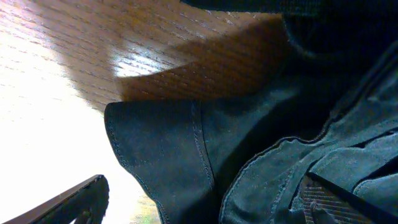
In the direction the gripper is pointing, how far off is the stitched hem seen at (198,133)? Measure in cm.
About 1.2 cm along the axis.
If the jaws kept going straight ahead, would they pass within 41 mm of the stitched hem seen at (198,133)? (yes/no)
Yes
